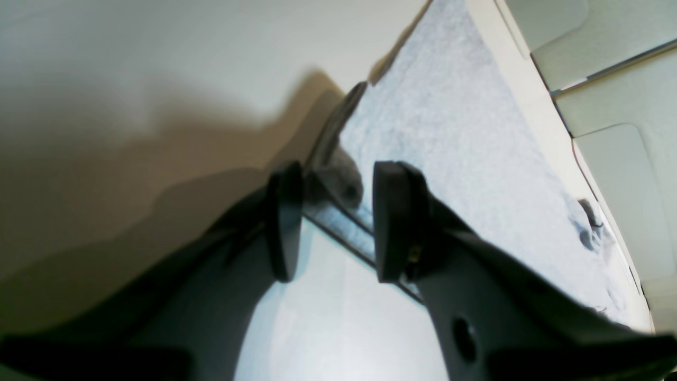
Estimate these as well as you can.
> Range to the point at column 502, row 232? Roughly is fine. Write numbers in words.
twenty-six centimetres
> Distance of the point at column 496, row 79 relative to the point at column 227, row 198? Roughly is fine. Write numbers in words.
thirty-six centimetres
> Camera-to-point at column 496, row 79 range? Roughly is fine. Write numbers in words.
thirty-four centimetres
